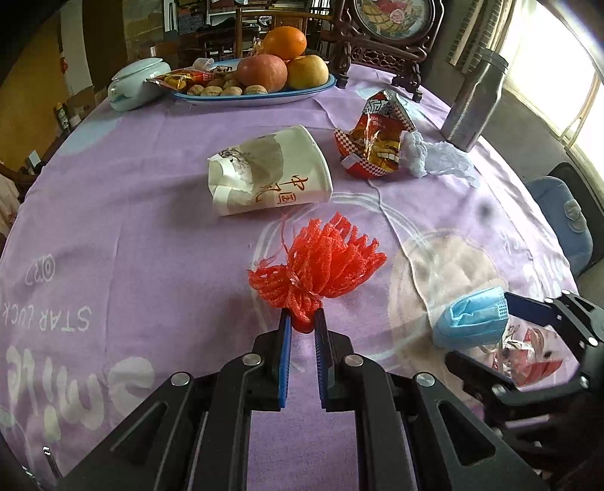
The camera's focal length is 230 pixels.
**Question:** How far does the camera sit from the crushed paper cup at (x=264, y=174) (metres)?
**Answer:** 0.169 meters

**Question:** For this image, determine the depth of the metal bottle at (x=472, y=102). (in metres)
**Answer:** 0.243 meters

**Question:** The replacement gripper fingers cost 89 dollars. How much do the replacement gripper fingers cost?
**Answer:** 89 dollars

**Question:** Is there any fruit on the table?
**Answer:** Yes, on a plate.

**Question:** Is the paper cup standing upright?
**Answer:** No, it is lying on its side.

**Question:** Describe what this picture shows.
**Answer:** A black gripper reaches toward a bundle of red netting on a table with a light purple cloth, with a crushed paper cup, snack wrappers, a plate of fruit and a metal bottle around it.

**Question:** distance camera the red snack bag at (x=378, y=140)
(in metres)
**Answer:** 0.205 meters

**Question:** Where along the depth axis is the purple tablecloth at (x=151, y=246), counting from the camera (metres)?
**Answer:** 0.155 meters

